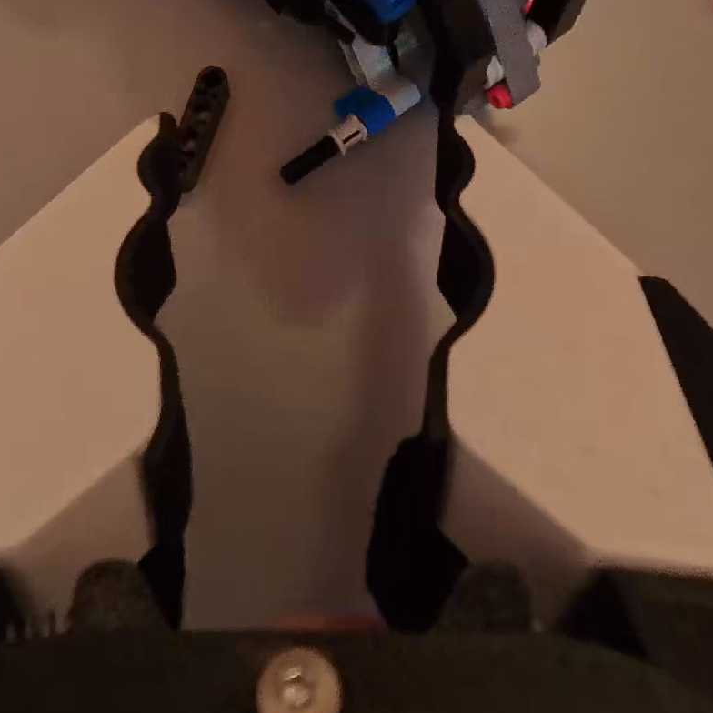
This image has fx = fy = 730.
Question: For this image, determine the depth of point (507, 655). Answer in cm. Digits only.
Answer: 5.9

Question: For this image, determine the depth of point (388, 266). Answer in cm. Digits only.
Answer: 17.4

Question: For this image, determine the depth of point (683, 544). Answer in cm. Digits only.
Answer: 7.0

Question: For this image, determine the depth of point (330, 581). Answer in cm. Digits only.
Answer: 16.8

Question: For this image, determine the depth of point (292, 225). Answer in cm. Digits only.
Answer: 17.3

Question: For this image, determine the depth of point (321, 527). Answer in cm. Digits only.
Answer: 16.9

